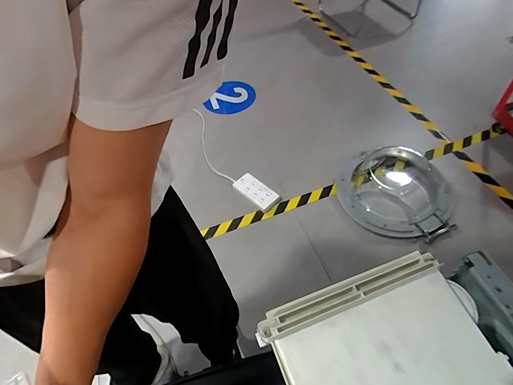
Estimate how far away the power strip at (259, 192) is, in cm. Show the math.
Edge pixels: (239, 177), (274, 205)
True span ≈ 18.1 cm
Span in pixels = √((274 − 239)² + (205 − 177)²) = 45 px
Focal length ≈ 330 px
Distance = focal length × true span / span in pixels = 330 × 18.1 / 45 = 132.7 cm
